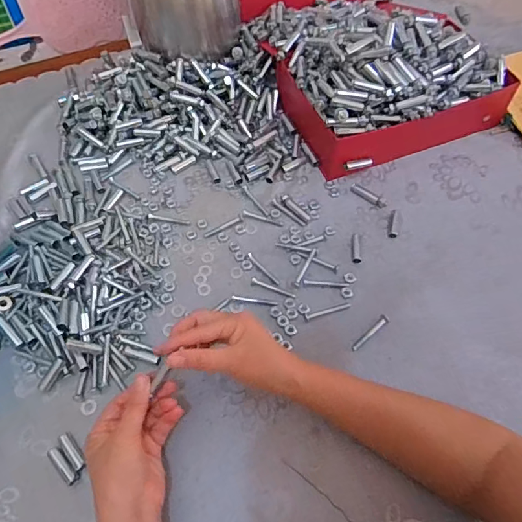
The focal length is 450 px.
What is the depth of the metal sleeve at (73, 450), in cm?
43.9
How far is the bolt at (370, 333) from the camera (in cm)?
50.8
